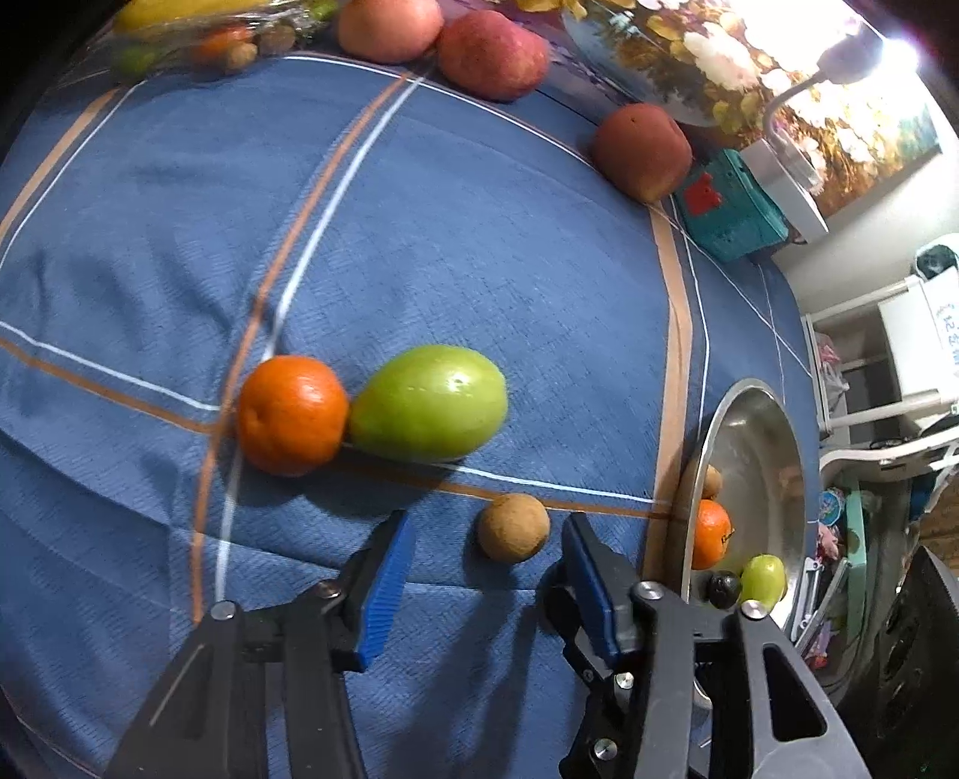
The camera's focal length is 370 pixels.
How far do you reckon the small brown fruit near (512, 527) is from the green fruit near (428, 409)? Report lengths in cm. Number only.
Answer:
5.2
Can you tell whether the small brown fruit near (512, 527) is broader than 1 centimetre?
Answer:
yes
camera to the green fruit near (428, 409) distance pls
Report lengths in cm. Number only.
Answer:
10.0
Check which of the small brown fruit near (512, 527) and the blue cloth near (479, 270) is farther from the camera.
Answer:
blue cloth
